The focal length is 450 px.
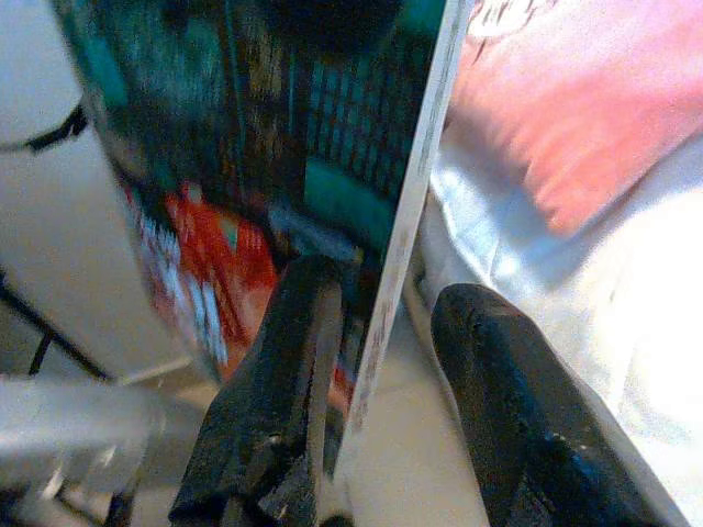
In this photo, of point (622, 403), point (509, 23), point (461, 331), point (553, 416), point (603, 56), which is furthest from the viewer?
point (509, 23)

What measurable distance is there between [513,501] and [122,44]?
155 mm

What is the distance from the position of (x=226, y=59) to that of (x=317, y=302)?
0.208 ft

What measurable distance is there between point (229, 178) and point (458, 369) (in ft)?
0.28

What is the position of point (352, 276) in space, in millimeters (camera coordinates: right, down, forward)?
(0, 5, 110)

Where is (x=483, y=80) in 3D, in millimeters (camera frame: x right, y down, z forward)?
(112, -149, 372)

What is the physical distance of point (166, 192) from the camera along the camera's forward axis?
0.17m

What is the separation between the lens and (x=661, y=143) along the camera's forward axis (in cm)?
30.9

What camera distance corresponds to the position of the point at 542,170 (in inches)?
12.77

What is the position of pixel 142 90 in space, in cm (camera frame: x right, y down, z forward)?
(-6.7, -5.4, 14.2)

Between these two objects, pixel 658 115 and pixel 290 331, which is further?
pixel 658 115

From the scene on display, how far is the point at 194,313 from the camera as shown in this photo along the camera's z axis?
21.5 cm

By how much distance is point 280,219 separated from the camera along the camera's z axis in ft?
0.41

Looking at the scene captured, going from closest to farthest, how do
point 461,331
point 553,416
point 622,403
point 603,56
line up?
point 553,416
point 461,331
point 622,403
point 603,56

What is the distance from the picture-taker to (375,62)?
8.0 centimetres

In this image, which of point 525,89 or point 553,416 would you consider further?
point 525,89

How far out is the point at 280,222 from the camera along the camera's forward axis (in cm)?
12.4

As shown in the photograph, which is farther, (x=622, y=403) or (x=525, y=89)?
(x=525, y=89)

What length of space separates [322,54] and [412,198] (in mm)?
33

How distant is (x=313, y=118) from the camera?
97 millimetres

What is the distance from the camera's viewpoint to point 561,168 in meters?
0.32

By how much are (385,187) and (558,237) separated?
31.3 cm

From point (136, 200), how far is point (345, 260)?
13.1cm
